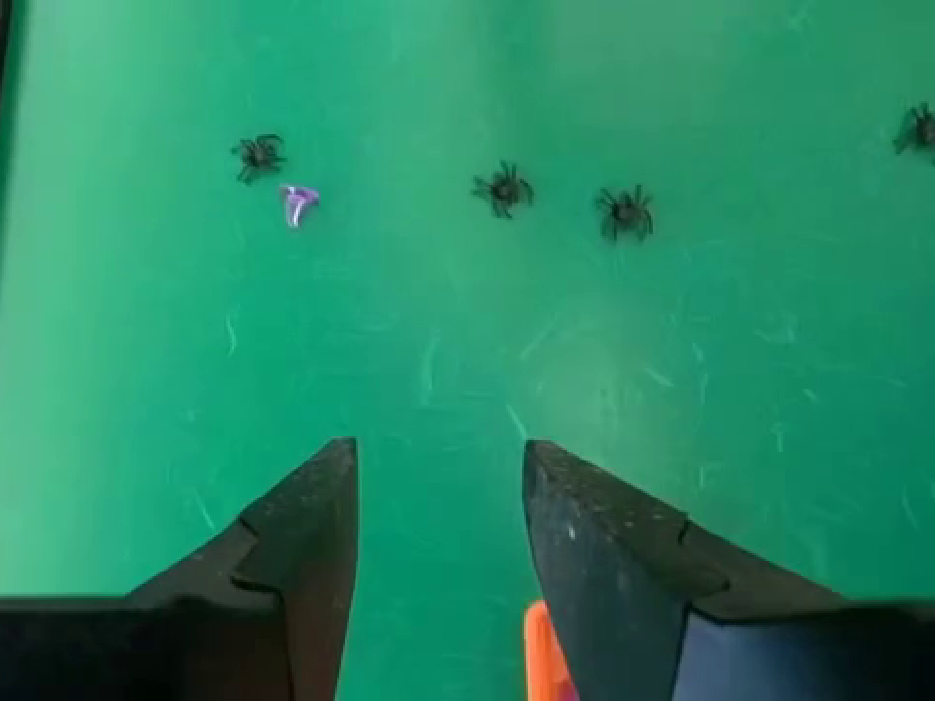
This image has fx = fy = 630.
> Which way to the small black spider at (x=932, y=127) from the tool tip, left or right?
Right.
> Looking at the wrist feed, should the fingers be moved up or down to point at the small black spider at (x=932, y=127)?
Up.
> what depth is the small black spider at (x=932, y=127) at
32.3 centimetres.
